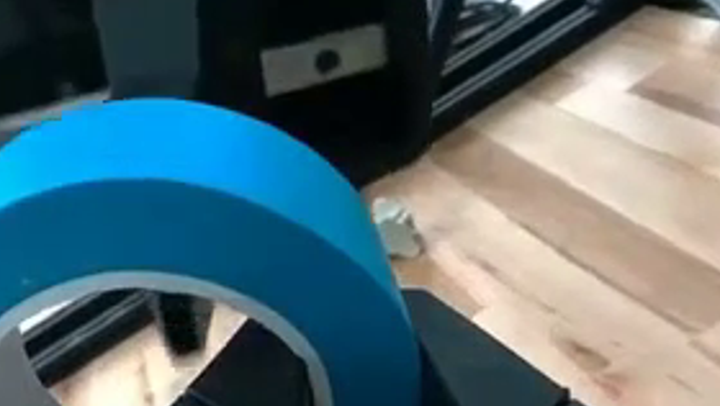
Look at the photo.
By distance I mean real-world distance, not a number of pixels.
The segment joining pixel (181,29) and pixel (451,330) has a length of 0.084 m.
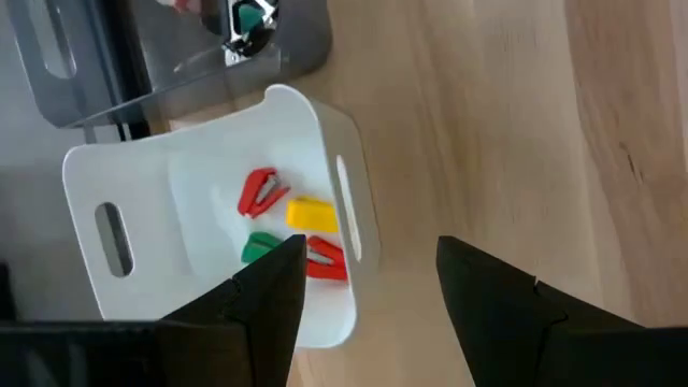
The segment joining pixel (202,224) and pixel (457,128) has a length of 0.216 m.
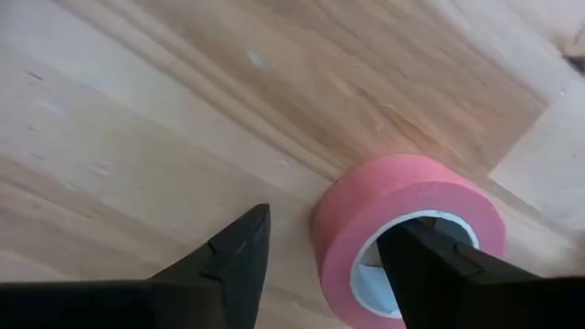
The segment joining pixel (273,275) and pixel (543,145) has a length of 0.132 m.
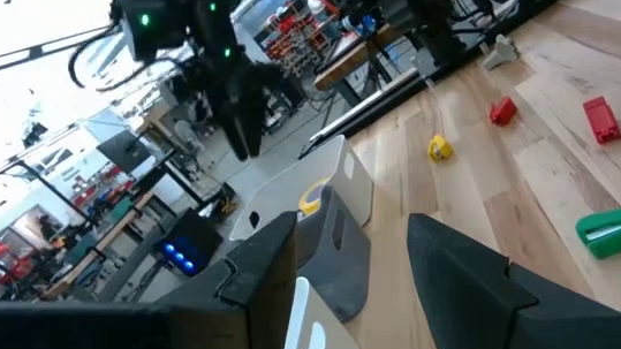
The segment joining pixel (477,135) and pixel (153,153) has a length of 4.358 m.
